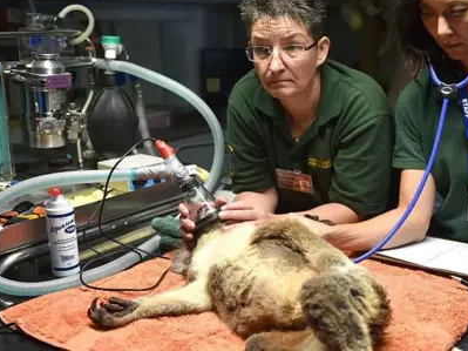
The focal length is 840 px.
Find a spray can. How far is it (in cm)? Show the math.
Pixel: (62, 235)
Endpoints: (55, 188), (67, 275)
Size in the image = sqrt((67 - 55)^2 + (275 - 188)^2) = 88 px
Actual size ≈ 15.3 cm
Depth = focal length * actual size / size in the image = 840 * 15.3 / 88 = 146.0 cm
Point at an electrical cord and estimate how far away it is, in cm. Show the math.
Pixel: (115, 241)
Endpoints: (115, 291), (129, 148)
Size in the image = sqrt((129 - 115)^2 + (291 - 148)^2) = 144 px
Actual size ≈ 28.1 cm
Depth = focal length * actual size / size in the image = 840 * 28.1 / 144 = 163.9 cm
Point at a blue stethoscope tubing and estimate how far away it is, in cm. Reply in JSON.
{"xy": [435, 148], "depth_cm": 150.8}
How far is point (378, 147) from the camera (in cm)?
163.0
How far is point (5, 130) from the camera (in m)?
1.706
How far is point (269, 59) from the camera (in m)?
1.576
